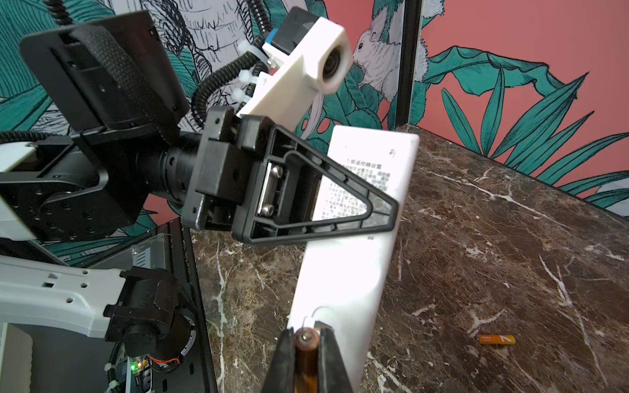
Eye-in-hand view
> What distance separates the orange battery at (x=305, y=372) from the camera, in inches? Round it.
3 inches
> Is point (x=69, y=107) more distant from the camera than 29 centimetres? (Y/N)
N
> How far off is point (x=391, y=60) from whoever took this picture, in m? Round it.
0.71 metres
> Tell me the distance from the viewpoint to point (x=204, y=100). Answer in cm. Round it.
17 centimetres
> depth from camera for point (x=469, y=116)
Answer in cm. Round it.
64 centimetres
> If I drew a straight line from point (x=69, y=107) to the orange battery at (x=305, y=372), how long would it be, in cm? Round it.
20 centimetres
